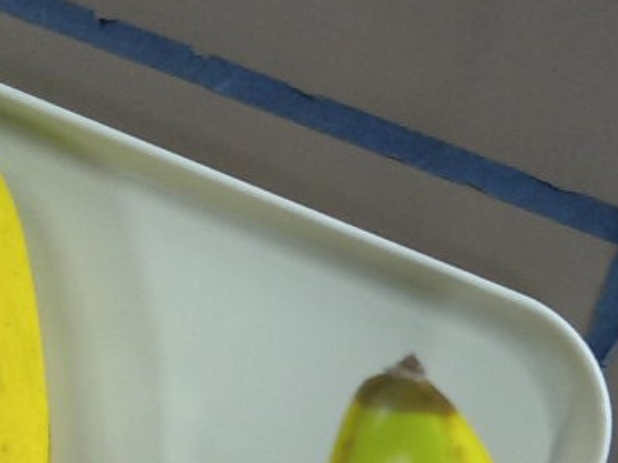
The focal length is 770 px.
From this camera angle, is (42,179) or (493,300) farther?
(42,179)

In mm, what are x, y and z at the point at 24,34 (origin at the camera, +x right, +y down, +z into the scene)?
(-81, -56, 232)

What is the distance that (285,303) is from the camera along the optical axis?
0.214m

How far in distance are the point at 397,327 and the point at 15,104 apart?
0.122 metres

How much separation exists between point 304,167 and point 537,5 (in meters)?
0.079

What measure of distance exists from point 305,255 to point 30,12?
0.106m

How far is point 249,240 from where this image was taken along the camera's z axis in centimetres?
21.7

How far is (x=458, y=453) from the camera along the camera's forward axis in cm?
11.7

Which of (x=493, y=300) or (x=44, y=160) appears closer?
(x=493, y=300)

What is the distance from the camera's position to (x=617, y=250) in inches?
8.16

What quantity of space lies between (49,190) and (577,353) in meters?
0.152

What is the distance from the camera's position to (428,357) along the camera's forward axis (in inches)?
8.16

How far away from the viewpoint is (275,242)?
215 millimetres

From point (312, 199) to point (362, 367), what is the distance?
49 mm

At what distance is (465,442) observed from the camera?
12.0cm

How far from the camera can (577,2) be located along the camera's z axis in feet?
0.706

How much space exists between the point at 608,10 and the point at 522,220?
0.063 metres

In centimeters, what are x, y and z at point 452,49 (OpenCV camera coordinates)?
(4.0, -5.1, 21.8)

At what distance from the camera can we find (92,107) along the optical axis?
22.7 centimetres

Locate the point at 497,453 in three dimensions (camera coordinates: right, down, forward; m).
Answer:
(0.051, 0.060, 0.202)
